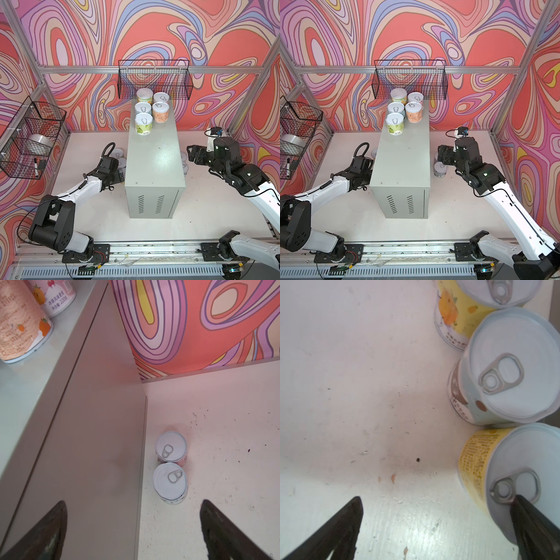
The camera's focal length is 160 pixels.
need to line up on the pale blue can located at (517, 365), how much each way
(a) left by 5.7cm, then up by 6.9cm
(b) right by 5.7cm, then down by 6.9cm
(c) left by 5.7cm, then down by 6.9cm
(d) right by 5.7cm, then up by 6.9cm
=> d
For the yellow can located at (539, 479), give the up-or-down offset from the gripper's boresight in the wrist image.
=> up by 0.8cm
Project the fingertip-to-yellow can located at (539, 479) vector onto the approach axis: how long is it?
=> 1.3cm
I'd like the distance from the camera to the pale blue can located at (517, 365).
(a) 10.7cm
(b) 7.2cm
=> a
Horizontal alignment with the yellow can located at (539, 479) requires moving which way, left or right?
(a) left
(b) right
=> b
